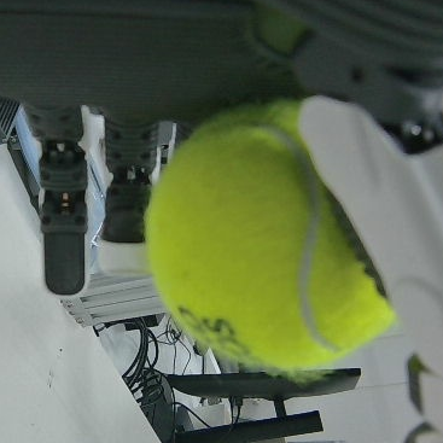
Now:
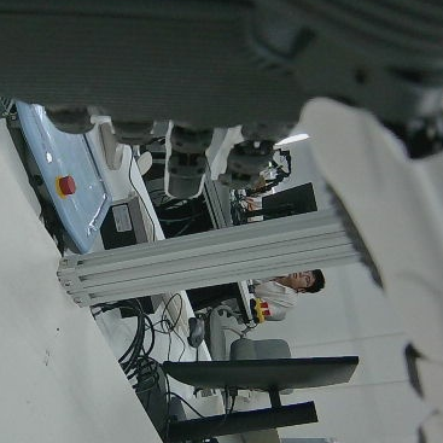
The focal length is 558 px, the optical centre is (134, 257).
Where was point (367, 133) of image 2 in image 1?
on the gripper
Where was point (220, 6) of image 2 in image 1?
on the gripper
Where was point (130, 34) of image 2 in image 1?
on the gripper
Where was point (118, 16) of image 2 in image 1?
on the gripper
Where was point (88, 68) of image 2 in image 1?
on the gripper
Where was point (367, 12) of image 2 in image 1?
on the gripper
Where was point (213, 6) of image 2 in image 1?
on the gripper
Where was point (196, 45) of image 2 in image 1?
on the gripper
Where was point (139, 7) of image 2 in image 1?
on the gripper
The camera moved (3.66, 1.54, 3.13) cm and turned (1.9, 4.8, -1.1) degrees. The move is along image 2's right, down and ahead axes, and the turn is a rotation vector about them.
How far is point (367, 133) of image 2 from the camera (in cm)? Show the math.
Same point in image 1: it moves with the camera, so can't triangulate
Depth: about 9.6 cm
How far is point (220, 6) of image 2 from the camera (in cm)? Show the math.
Same point in image 1: it moves with the camera, so can't triangulate
Depth: about 8.1 cm
